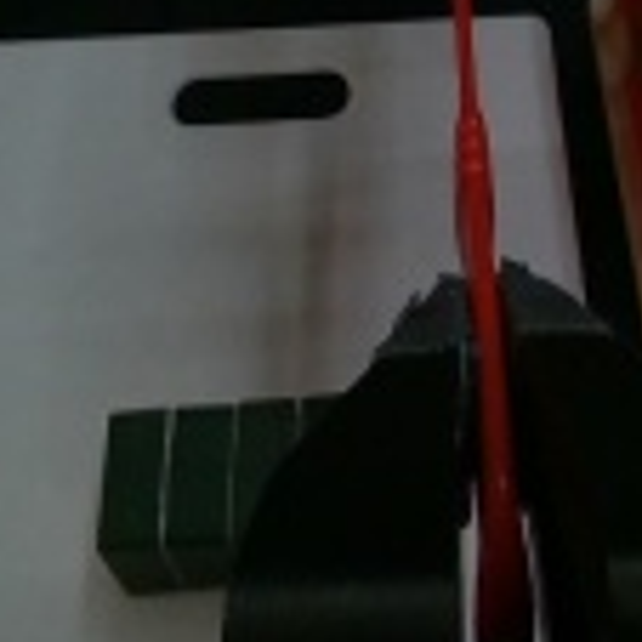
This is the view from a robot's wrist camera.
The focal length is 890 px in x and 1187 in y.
how much deeper in the frame is the white cutting board at pixel 48,281 than the sushi roll at pixel 196,491
Measure in mm. No need to be exact. Tell me briefly.
Roughly 84 millimetres farther from the camera.
Is the spot at 627,360 or the spot at 377,93 the nearer one? Tell me briefly.
The spot at 627,360, by the look of it.
Hey, which is nearer the camera, the spot at 519,122 or the spot at 377,508? Tell me briefly.
The spot at 377,508.
